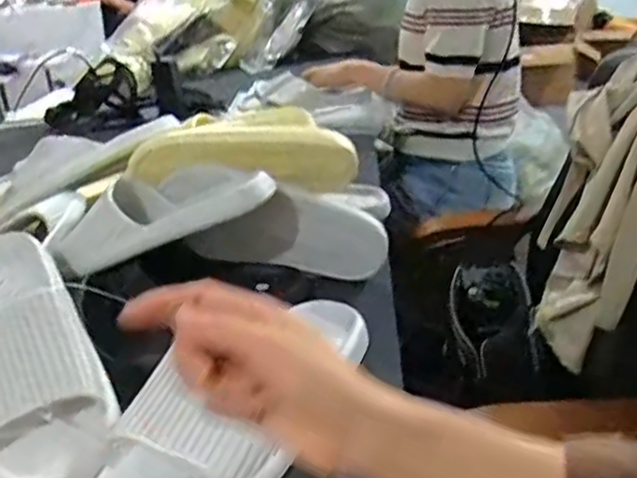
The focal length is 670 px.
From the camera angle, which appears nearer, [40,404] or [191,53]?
[40,404]

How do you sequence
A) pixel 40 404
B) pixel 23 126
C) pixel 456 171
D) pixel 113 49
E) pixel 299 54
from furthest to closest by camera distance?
pixel 299 54 → pixel 113 49 → pixel 23 126 → pixel 456 171 → pixel 40 404

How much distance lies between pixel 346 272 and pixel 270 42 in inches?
68.75

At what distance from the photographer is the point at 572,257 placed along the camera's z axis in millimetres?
880

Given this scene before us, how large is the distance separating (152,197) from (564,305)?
0.538 meters

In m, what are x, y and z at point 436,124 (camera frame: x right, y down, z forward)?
(0.257, -0.249, 1.463)

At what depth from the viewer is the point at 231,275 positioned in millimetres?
736

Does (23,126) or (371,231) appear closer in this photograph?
(371,231)

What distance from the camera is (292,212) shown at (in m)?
0.714

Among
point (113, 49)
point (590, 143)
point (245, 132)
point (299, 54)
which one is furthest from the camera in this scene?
point (299, 54)

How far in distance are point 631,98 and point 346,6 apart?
5.216ft

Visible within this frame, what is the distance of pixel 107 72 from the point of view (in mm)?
1692

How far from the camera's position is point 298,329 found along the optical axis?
14.15 inches

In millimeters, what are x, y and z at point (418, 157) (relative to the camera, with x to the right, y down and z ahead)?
(217, -177, 1456)

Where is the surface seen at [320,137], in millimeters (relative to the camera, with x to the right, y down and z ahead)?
(2, -110, 729)

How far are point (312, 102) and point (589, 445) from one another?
113.1 centimetres

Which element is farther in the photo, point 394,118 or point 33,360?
point 394,118

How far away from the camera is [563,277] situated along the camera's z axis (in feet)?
2.969

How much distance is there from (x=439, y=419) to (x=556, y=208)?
77.3cm

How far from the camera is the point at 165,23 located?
240.6 centimetres

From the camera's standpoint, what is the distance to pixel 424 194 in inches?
58.51

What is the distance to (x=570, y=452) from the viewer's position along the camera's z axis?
0.359 m

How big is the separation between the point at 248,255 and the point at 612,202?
1.450 feet
